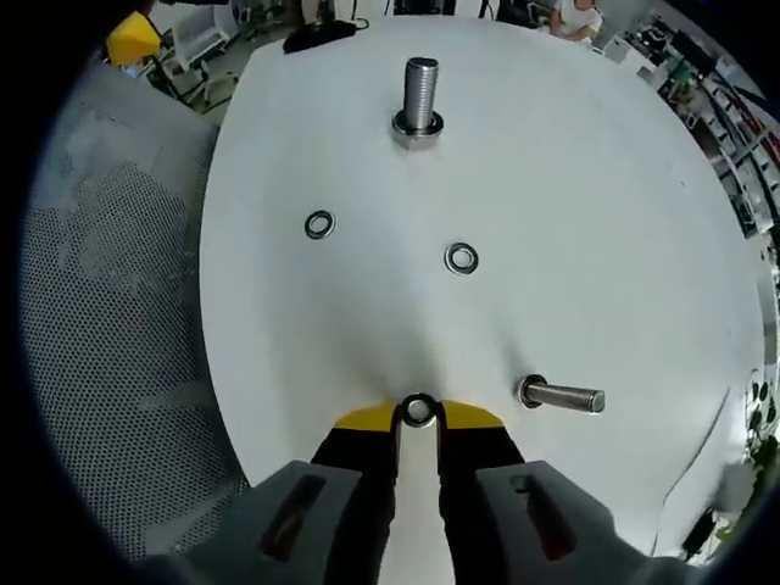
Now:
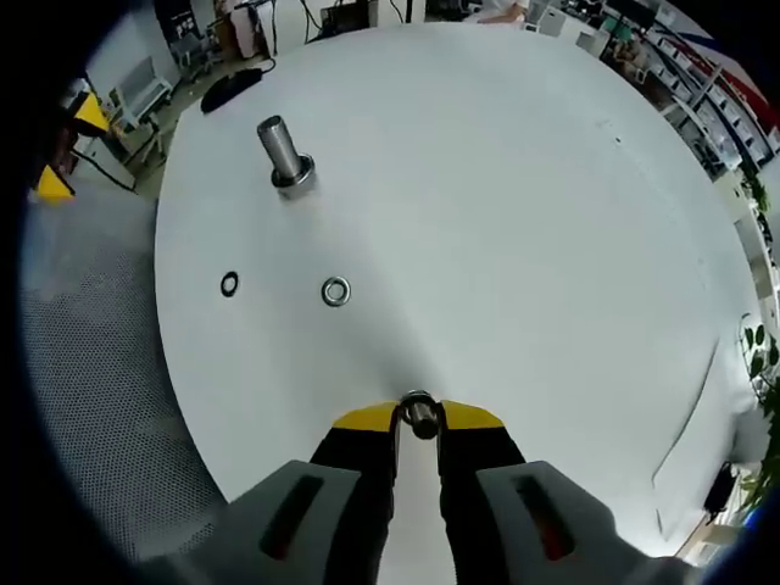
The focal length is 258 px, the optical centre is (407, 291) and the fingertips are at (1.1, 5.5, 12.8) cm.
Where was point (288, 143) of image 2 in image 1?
[431, 91]
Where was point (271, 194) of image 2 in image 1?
[380, 142]
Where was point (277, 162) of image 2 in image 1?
[408, 106]
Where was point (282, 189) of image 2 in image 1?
[401, 137]
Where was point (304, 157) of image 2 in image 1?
[435, 114]
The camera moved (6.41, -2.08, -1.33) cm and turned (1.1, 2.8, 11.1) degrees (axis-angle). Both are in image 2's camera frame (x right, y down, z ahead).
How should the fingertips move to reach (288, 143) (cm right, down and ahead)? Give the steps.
Same point in image 1: (431, 91)
Lens distortion: too large to triangulate
Estimated depth ≈ 13.8 cm
Right of the camera ≈ -8.0 cm
Down from the camera ≈ -9.9 cm
Offset = (right, down, depth) − fingertips = (-8.0, -9.9, 13.8) − (1.1, 5.5, 12.8) = (-9.1, -15.4, 1.0) cm
Between the fingers? no
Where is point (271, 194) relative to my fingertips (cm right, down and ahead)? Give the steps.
Same point in image 1: (380, 142)
Lens distortion: too large to triangulate
Estimated depth ≈ 18.2 cm
Right of the camera ≈ -11.4 cm
Down from the camera ≈ -8.1 cm
Offset = (right, down, depth) − fingertips = (-11.4, -8.1, 18.2) − (1.1, 5.5, 12.8) = (-12.5, -13.6, 5.4) cm
Between the fingers? no
